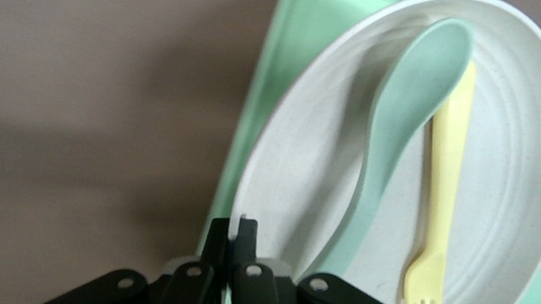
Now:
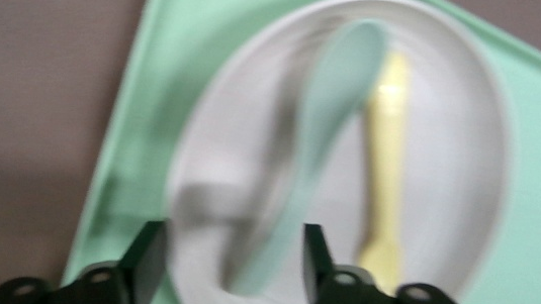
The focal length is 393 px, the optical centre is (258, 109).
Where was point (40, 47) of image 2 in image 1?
[189, 72]
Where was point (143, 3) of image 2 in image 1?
[256, 37]
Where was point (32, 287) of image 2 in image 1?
on the gripper
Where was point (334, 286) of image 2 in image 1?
on the gripper
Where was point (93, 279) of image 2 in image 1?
on the gripper
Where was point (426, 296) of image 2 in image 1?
on the gripper
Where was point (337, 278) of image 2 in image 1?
on the gripper
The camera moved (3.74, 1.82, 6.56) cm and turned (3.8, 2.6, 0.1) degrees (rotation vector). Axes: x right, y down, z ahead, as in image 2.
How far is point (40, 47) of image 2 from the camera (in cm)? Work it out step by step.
In image 1: (189, 72)
Lens distortion: small
Corrected for the turn = (189, 72) rotated by (-3.8, -2.6, -0.1) degrees = (171, 98)
Shift in x = 171 - 40 = 131 px
Pixels from centre = 171 - 258 = -87 px
Depth = (focal length * move right - pixels from centre * move ahead) / shift = (393 * 3.74 - (-87) * 6.56) / 131 = (1469.82 - (-570.72)) / 131 = 2040.54 / 131 = 15.6 cm
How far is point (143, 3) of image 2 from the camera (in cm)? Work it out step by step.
In image 1: (256, 37)
Lens distortion: small
Corrected for the turn = (256, 37) rotated by (-3.8, -2.6, -0.1) degrees = (238, 64)
Shift in x = 238 - 143 = 95 px
Pixels from centre = 238 - 258 = -20 px
Depth = (focal length * move right - pixels from centre * move ahead) / shift = (393 * 3.74 - (-20) * 6.56) / 95 = (1469.82 - (-131.2)) / 95 = 1601.02 / 95 = 16.9 cm
